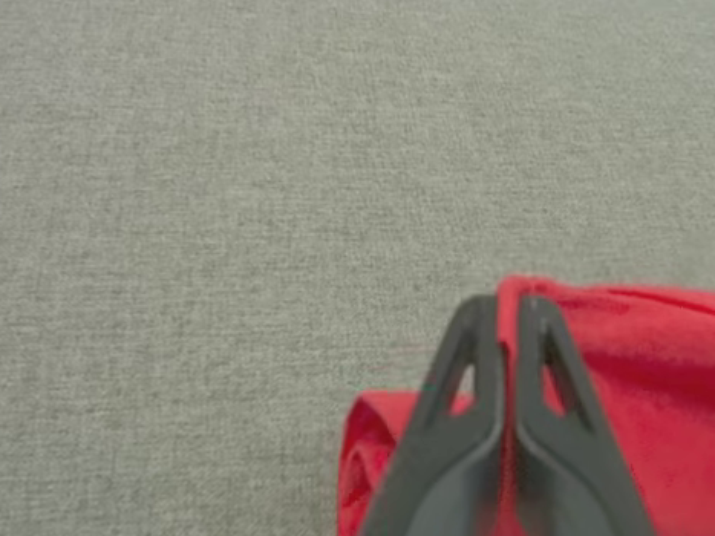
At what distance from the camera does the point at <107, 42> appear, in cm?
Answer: around 27.1 centimeters
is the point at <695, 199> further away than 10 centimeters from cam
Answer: yes
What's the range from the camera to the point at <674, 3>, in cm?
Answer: around 34.3 centimeters
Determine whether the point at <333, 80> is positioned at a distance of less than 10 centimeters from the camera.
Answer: no
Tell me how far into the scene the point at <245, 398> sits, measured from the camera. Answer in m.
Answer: around 0.181 meters
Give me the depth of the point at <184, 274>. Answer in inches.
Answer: around 8.0 inches
